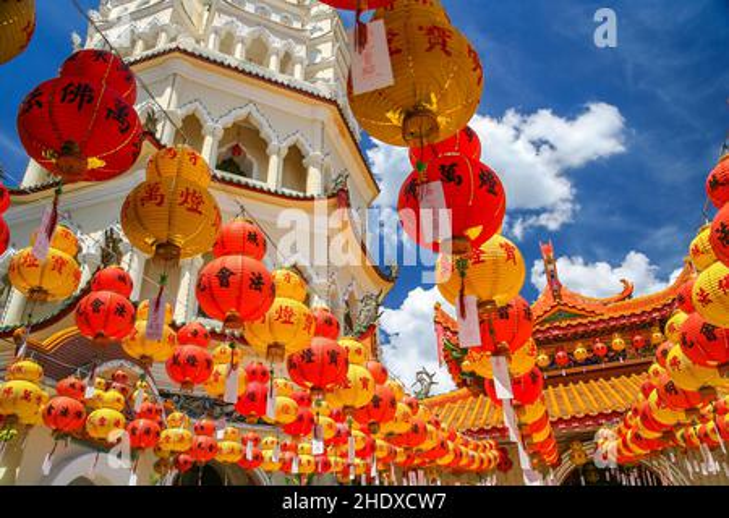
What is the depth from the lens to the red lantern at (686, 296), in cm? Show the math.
Edges: (685, 281), (687, 314)
True size across the line of sight ≈ 32.4 cm
Size in pixels = √((687 - 685)² + (314 - 281)²) = 33 px
Focal length ≈ 510 px
Distance from the camera = focal length × true size / size in pixels = 510 × 32.4 / 33 = 500.7 cm
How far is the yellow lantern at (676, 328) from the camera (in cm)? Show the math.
Edges: (680, 310), (668, 341)
True size across the line of sight ≈ 39.1 cm
Size in pixels = √((680 - 668)² + (341 - 310)²) = 33 px
Distance from the camera = focal length × true size / size in pixels = 510 × 39.1 / 33 = 604.3 cm
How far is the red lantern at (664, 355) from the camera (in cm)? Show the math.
Edges: (667, 341), (660, 366)
True size across the line of sight ≈ 33.4 cm
Size in pixels = √((667 - 660)² + (366 - 341)²) = 26 px
Distance from the camera = focal length × true size / size in pixels = 510 × 33.4 / 26 = 655.2 cm
